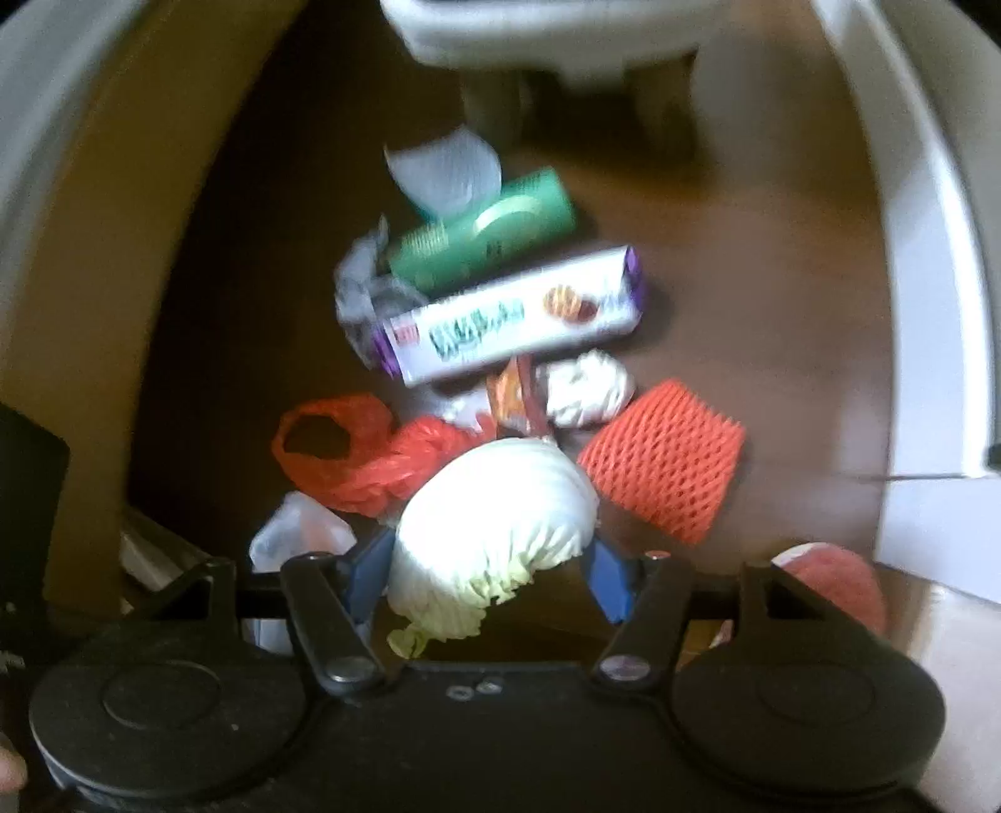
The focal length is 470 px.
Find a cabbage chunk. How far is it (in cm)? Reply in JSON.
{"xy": [495, 525], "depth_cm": 11.6}
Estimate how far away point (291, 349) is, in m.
0.417
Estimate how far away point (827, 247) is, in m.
0.282
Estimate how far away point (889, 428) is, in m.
0.265
